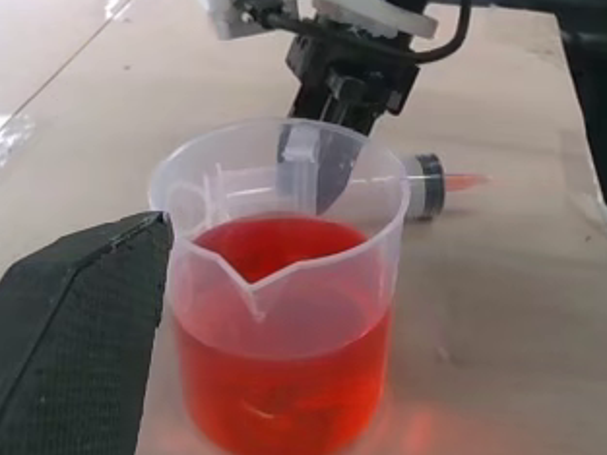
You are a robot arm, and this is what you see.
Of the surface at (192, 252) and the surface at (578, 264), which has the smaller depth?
surface at (192, 252)
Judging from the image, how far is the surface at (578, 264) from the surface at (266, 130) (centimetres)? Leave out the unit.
17.9
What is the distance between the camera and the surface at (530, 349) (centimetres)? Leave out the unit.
33.2
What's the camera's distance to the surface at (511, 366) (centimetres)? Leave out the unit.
32.4
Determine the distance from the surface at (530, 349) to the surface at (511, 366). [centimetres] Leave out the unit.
1.5
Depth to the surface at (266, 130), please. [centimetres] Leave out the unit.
30.3
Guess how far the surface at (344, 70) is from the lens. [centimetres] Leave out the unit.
34.5
